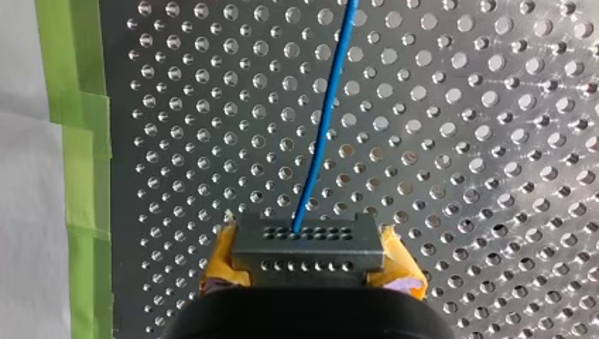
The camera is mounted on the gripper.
Is the spot at (65, 208) further away from the camera than the spot at (216, 31)? yep
Please compare the spot at (322, 55) and the spot at (50, 181) and say which is nearer to the camera. the spot at (322, 55)
Can you see whether the spot at (92, 310) or the spot at (510, 44) is farther from the camera? the spot at (92, 310)
Tell me how far into the scene the spot at (206, 51) sits, measured from the camera. 27.8 centimetres
